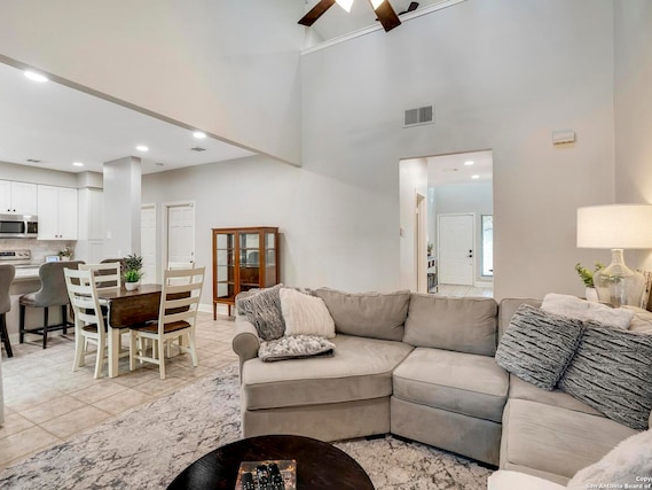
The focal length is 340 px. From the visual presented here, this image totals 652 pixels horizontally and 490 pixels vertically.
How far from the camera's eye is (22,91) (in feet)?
9.81

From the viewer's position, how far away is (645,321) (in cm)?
189

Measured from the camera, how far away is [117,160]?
5.39m

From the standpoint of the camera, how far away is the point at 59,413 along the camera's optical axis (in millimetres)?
2397

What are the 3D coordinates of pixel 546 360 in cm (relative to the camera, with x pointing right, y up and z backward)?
(119, -63, -185)

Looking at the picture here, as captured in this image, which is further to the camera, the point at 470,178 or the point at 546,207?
the point at 470,178

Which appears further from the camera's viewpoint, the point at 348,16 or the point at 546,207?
the point at 348,16

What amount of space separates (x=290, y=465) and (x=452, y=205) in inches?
350

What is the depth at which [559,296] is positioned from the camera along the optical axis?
2272mm

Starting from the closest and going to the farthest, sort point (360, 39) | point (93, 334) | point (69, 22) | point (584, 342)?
point (584, 342) < point (69, 22) < point (93, 334) < point (360, 39)

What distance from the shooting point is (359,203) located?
4517 millimetres

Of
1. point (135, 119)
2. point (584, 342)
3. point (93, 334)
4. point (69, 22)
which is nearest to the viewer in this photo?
point (584, 342)

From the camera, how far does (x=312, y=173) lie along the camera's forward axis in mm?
4848

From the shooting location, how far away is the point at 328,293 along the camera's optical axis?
2.95 metres

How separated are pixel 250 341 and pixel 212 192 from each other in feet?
14.0

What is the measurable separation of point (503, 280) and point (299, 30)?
4.35 m

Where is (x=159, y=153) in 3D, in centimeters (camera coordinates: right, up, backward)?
(-257, 142, -515)

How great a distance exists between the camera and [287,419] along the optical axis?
1996 mm

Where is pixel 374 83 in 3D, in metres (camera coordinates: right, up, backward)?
(0.62, 2.09, -4.38)

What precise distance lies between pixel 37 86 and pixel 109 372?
2.62 m

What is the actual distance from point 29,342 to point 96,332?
170 centimetres

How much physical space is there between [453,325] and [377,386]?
777mm
